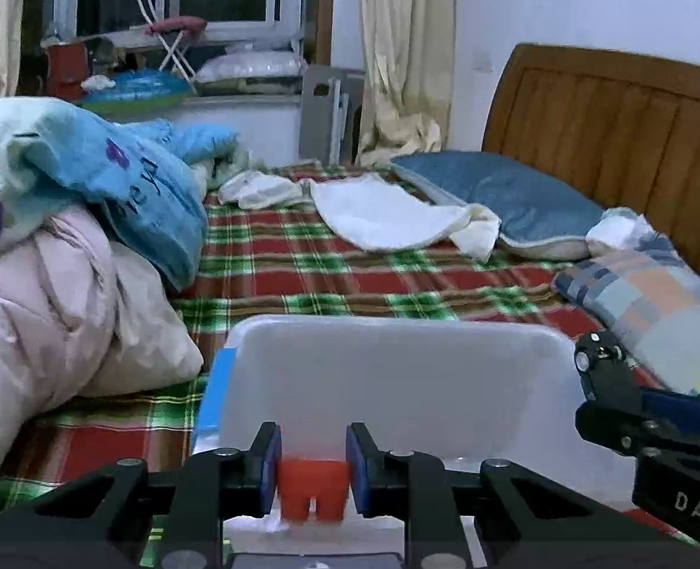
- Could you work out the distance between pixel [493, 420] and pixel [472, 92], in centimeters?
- 180 cm.
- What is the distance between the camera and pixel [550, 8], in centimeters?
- 122 cm.
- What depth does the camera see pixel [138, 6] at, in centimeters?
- 197 cm.
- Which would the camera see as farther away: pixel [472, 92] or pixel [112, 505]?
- Pixel [472, 92].
